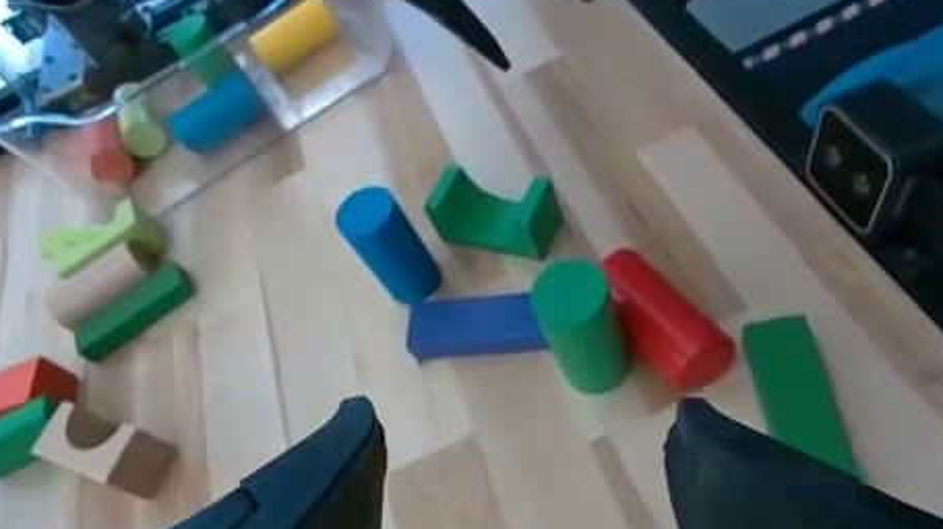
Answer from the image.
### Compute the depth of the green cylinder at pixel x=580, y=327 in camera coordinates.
0.242 metres

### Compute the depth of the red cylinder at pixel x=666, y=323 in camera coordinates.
0.264 metres

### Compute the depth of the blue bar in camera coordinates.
0.308 metres

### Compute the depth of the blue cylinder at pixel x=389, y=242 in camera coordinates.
0.307 metres

